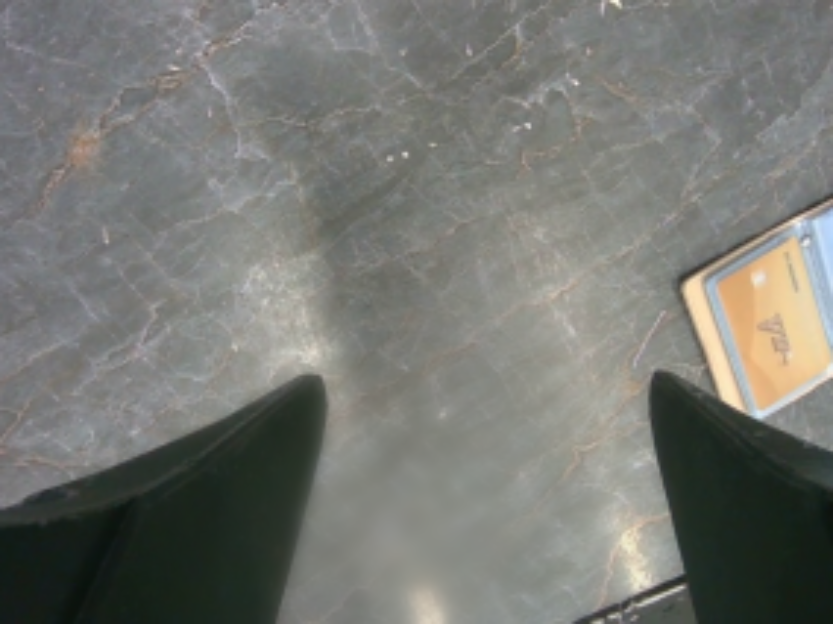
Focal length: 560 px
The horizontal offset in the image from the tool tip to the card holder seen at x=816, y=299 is 188 millimeters to the right.
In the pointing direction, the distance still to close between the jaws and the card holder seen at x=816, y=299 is 128 millimeters.
